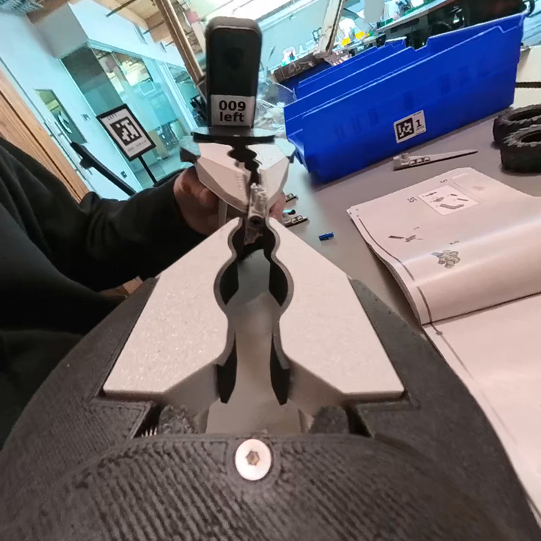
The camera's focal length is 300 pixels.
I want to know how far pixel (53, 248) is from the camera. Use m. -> 0.330 m
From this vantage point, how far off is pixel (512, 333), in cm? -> 17.2 cm
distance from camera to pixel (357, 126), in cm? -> 40.1 cm
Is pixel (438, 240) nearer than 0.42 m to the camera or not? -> yes
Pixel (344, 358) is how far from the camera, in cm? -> 7.3 cm
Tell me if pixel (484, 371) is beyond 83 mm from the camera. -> yes
